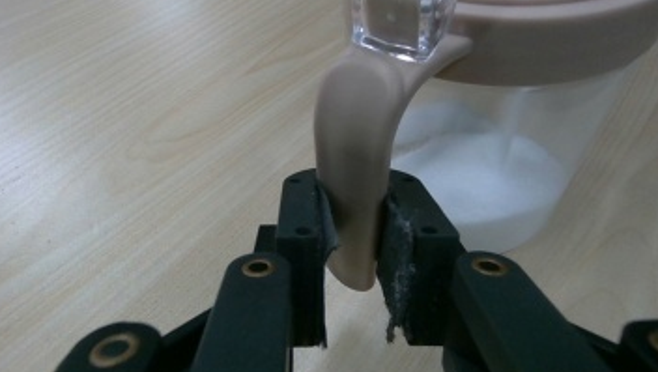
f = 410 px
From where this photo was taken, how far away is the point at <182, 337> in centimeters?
Estimated at 6.6 cm.
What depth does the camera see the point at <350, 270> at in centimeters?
I'd say 9.4 cm.
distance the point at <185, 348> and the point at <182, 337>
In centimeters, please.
I'd say 0.2 cm.
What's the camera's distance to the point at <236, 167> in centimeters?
The depth is 18.7 cm.
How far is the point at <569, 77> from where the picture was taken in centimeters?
I'd estimate 8.5 cm.
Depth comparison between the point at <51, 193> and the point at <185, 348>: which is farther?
The point at <51, 193>, it's more distant.
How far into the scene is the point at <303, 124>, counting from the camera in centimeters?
Depth: 20.3 cm.
